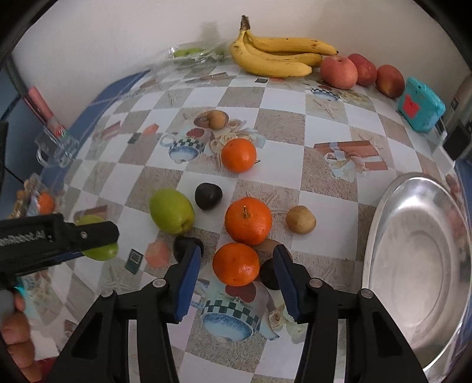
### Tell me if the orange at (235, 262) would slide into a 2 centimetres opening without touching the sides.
no

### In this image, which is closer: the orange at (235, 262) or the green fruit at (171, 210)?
orange

